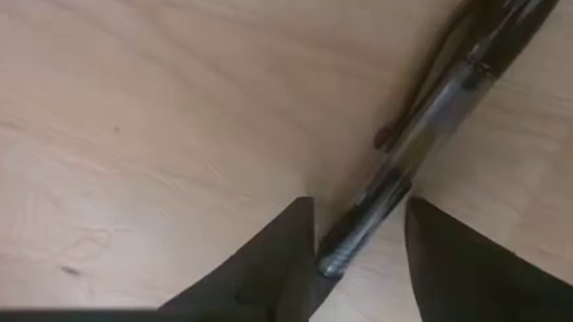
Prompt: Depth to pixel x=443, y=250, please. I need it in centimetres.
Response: Around 7.6 cm

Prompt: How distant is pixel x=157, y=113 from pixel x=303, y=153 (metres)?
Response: Around 0.035 m

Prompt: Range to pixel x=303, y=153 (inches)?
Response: Around 4.0 in

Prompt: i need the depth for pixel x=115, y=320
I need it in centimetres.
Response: Around 3.7 cm

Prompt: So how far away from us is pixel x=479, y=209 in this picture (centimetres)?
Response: Around 9.8 cm

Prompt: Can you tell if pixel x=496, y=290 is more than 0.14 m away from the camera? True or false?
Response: False

